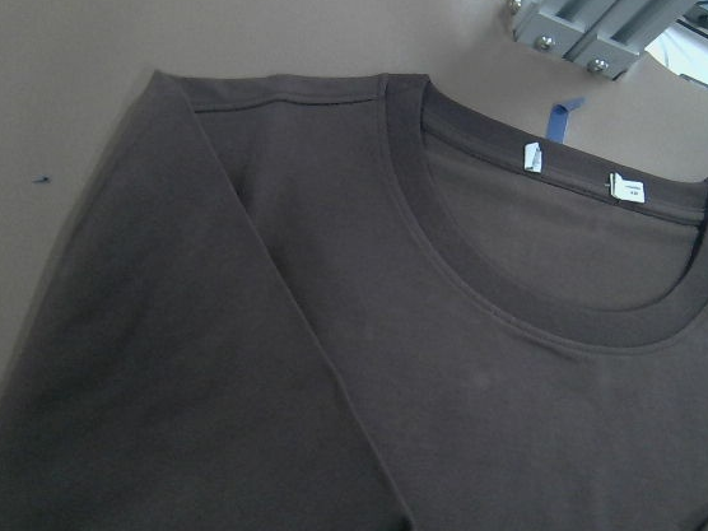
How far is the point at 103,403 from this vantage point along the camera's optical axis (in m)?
0.203

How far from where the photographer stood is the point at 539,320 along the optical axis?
26.4 cm

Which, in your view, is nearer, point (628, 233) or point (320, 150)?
point (320, 150)

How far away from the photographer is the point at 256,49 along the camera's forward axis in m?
0.268

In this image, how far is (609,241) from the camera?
0.292 meters

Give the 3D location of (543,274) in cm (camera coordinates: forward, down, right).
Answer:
(27.4, 0.4, 8.8)

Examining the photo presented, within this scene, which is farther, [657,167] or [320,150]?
[657,167]

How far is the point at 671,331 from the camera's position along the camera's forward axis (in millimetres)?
284

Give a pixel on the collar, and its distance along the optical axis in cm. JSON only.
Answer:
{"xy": [523, 307], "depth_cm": 26.4}

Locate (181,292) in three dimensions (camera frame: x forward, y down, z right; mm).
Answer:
(223, 10, -65)

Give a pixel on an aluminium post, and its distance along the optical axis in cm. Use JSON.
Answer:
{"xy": [613, 3], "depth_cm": 27.9}

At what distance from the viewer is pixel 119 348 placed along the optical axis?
0.690ft

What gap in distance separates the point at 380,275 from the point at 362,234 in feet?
0.063

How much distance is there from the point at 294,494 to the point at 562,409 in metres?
0.120

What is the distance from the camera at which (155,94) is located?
0.247 meters

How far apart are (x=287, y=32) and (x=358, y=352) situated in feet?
0.501

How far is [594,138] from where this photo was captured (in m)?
0.311

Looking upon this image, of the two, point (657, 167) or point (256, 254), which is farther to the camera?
point (657, 167)

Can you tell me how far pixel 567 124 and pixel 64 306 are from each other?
25.1cm
